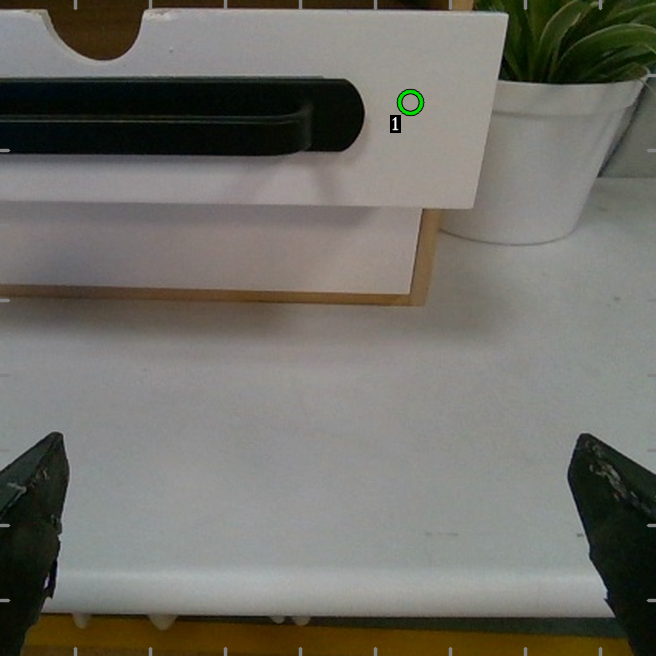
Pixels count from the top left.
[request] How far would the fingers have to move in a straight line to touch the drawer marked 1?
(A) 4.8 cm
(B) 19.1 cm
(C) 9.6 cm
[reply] (B) 19.1 cm
